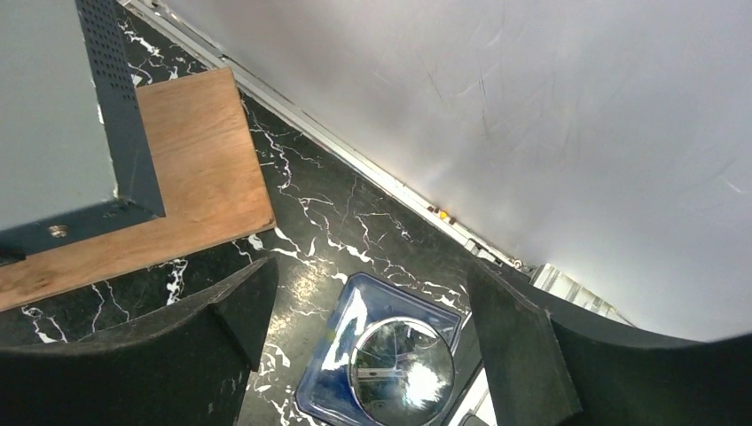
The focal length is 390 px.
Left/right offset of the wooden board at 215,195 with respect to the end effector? Left 0.180 meters.
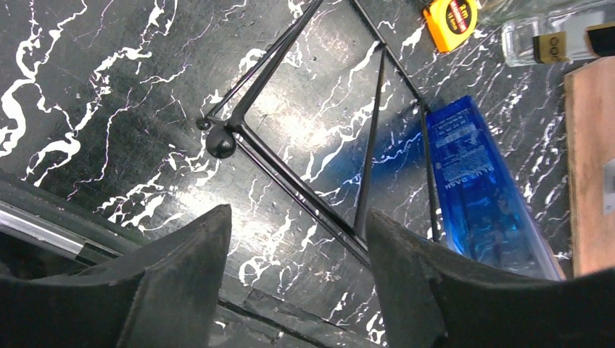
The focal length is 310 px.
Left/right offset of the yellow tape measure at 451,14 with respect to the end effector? Right 0.172 meters.
